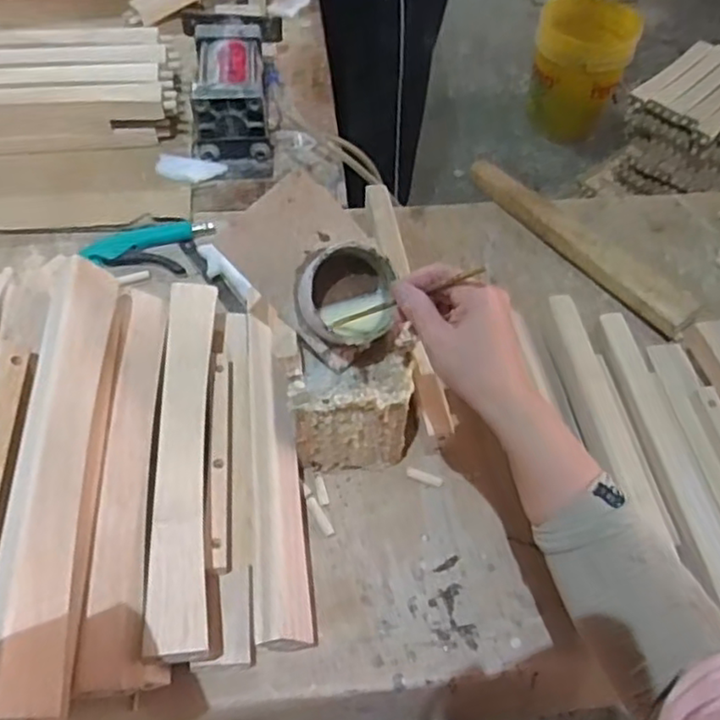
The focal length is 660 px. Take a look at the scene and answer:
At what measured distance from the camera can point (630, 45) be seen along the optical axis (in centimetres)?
228.6

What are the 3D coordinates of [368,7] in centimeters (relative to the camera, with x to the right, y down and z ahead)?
(2.0, -71.3, 135.1)

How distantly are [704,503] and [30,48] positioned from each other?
1.080 m

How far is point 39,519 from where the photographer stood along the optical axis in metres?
0.484

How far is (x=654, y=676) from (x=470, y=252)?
0.601 m

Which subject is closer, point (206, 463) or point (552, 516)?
point (552, 516)

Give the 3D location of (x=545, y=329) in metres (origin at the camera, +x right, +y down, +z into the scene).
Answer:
(0.225, -0.035, 0.784)

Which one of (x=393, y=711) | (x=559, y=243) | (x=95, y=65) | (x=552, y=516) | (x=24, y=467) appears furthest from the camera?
(x=95, y=65)

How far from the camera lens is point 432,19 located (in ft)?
4.600

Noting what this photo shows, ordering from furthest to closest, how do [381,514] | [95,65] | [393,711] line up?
[95,65]
[381,514]
[393,711]

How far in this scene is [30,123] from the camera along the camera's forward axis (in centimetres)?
94.9

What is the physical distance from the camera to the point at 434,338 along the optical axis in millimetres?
451

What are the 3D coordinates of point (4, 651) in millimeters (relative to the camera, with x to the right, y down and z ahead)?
(-225, 187, 423)

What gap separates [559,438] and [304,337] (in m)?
0.256

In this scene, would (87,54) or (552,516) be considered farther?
(87,54)

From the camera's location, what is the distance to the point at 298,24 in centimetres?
121.5

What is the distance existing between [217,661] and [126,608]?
0.299 ft

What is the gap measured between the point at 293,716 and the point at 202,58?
2.881 ft

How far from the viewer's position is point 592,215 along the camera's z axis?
94.6cm

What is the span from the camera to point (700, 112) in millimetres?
1737

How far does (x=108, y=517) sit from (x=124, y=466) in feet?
0.162

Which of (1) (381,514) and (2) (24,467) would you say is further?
(1) (381,514)

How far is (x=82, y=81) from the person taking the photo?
38.43 inches
